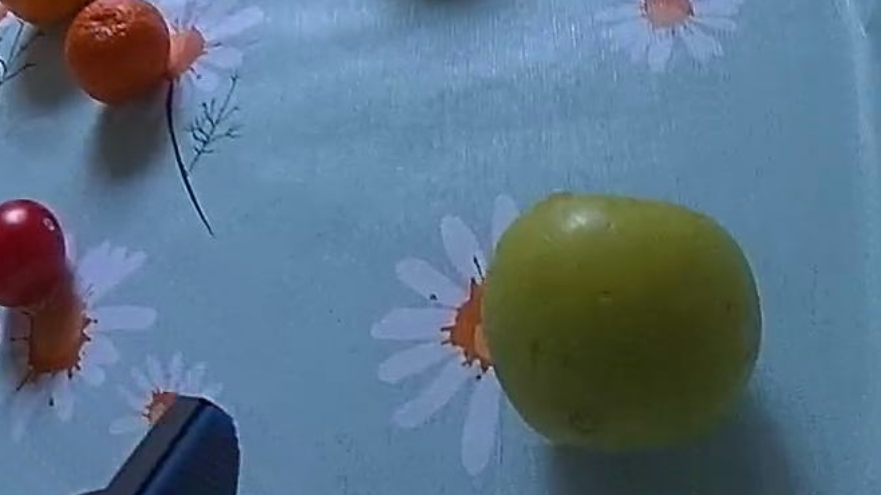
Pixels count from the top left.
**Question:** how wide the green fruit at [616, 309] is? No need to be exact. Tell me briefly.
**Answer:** 5cm or so.

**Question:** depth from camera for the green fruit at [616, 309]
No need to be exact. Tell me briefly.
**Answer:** Roughly 13cm from the viewpoint.

